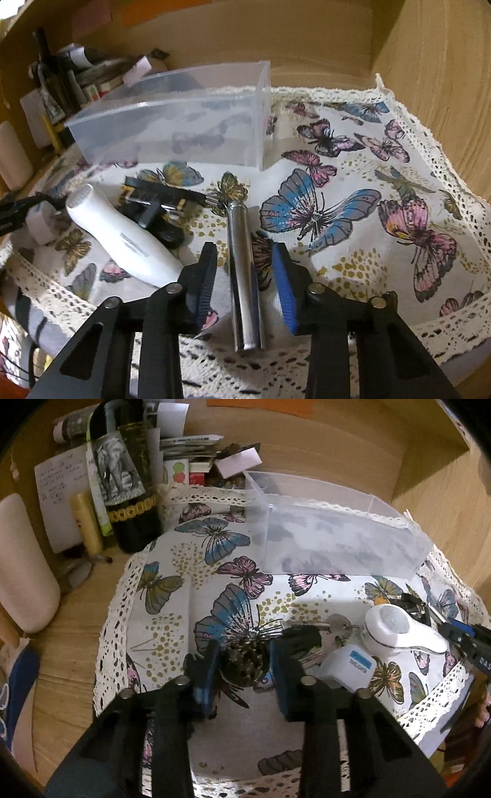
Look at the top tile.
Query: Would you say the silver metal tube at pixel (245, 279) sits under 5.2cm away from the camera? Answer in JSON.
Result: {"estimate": false}
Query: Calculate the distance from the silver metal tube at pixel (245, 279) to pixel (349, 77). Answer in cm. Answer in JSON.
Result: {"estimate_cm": 43.8}
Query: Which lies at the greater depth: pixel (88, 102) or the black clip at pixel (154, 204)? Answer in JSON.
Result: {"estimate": "pixel (88, 102)"}
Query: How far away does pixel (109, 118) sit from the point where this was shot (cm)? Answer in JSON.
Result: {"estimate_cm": 17.8}
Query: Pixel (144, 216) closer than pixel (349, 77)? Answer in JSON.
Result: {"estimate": true}
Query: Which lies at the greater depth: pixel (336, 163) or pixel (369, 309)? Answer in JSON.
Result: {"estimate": "pixel (336, 163)"}
